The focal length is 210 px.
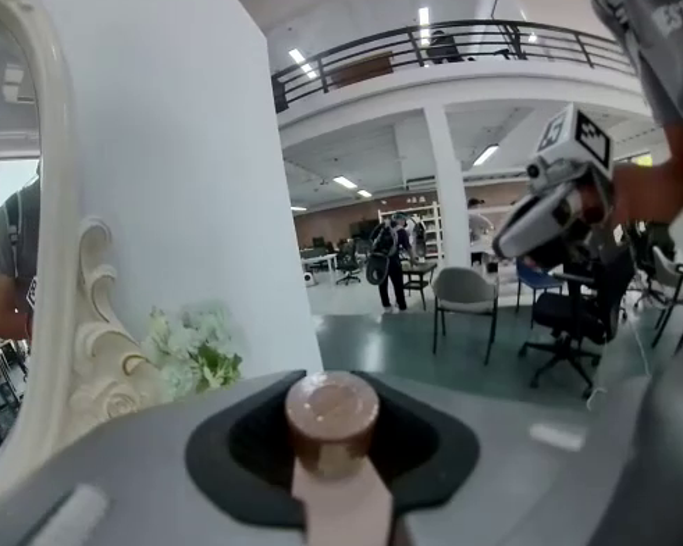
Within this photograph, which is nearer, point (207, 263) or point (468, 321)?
point (207, 263)

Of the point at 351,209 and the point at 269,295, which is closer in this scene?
the point at 269,295

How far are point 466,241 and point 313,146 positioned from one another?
2.308 metres

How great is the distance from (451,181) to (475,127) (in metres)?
1.804

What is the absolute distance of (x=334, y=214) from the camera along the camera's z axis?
16.900 ft

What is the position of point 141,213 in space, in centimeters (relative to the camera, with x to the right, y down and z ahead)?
(-31.0, -9.3, 23.7)

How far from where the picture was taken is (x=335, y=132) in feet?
7.640

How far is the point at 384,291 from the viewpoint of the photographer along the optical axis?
3.161m

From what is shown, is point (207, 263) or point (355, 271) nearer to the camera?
point (207, 263)

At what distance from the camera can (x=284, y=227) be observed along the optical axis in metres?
0.670

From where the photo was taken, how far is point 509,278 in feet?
7.637

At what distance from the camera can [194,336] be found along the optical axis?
0.215 metres

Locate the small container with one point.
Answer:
[334, 420]

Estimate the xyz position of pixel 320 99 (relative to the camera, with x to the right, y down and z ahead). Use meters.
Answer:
(-0.218, -2.135, 2.112)

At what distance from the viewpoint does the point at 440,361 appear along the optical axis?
1631mm

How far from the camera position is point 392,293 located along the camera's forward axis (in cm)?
330.5

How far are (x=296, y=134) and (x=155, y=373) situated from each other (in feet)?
9.591

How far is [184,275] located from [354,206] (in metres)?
5.028
